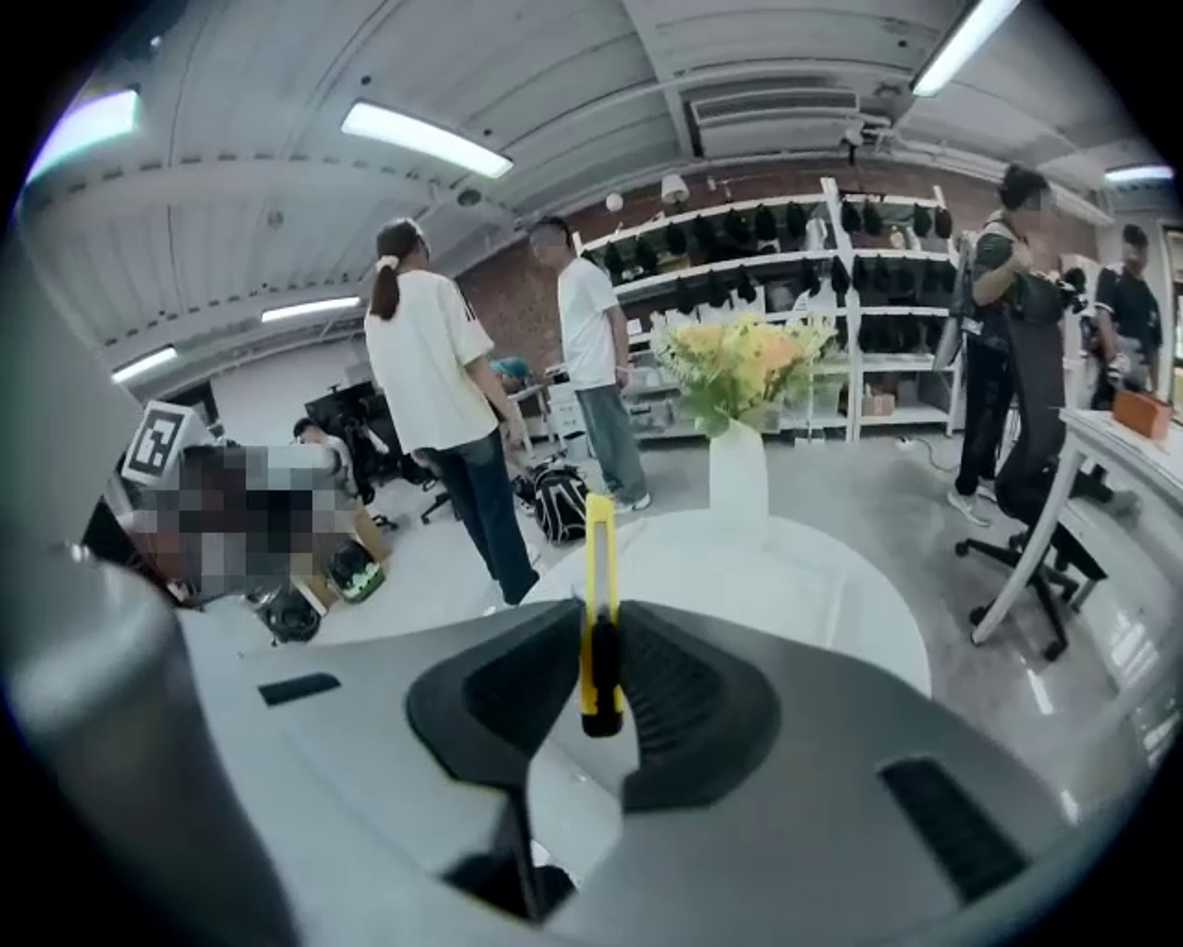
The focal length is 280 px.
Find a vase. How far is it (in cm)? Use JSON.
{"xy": [736, 452], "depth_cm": 28.9}
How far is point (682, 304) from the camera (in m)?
1.89
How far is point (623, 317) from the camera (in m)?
1.29
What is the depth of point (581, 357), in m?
1.37
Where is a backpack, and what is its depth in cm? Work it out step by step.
Pixel: (561, 491)
Edges: (557, 465), (563, 540)
Size in pixels = √((563 - 557)² + (540 - 465)²) = 75 px
True size ≈ 41.6 cm
Depth = focal length · true size / size in pixels = 280 · 41.6 / 75 = 155.3 cm
